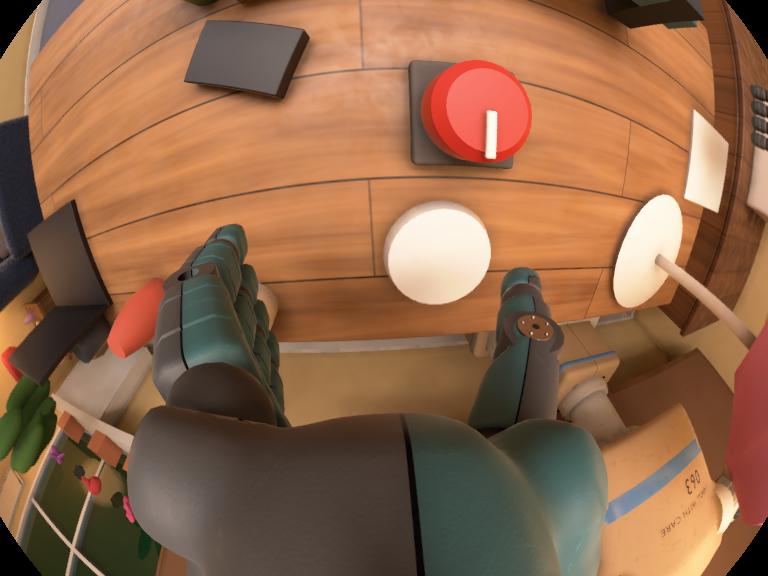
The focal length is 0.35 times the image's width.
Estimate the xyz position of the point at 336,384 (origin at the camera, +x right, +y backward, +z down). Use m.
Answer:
(-0.207, -1.109, 0.420)

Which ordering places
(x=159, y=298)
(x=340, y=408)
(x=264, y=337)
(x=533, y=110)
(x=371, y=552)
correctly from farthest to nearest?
(x=340, y=408) → (x=159, y=298) → (x=533, y=110) → (x=264, y=337) → (x=371, y=552)

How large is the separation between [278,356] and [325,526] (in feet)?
0.601

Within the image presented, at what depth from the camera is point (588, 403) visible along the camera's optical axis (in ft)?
1.326

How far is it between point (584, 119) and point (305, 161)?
1.125 ft

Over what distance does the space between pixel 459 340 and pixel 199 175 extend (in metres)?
1.251

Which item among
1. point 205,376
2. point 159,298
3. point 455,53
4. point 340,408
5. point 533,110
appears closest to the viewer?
point 205,376

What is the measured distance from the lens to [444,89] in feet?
0.535

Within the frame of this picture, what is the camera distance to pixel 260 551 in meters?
0.016

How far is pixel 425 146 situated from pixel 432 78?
71 millimetres

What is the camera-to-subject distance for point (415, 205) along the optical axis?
287mm

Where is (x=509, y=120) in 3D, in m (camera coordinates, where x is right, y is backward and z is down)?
(0.101, -0.172, -0.135)

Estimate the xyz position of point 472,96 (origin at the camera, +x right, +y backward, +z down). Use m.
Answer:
(0.068, -0.163, -0.147)

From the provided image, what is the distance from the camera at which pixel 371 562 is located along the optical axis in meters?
0.015

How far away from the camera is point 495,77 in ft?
0.501

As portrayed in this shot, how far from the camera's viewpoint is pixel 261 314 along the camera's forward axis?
16.5cm

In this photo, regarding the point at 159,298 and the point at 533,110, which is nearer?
the point at 533,110

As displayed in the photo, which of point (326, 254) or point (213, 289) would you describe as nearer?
point (213, 289)

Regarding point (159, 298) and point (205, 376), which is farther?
point (159, 298)

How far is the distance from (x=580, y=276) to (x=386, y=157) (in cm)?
33.8

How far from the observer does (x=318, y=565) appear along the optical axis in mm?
15

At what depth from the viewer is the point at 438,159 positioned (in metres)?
0.240

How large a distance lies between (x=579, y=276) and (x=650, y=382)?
88.9cm
